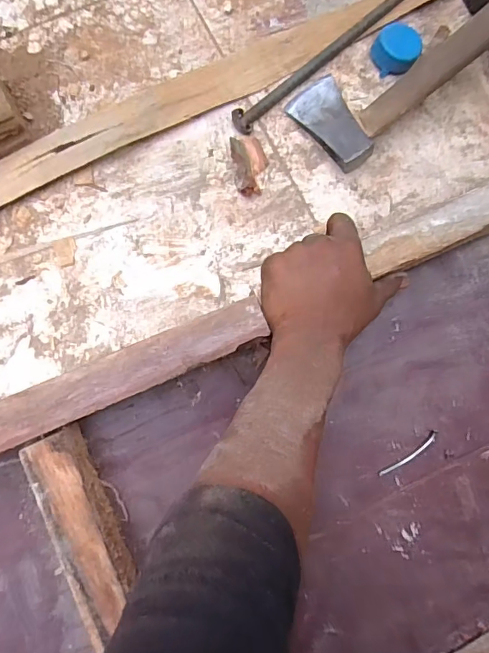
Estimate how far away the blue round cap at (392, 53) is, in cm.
57.2
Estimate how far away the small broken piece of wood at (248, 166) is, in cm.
54.3
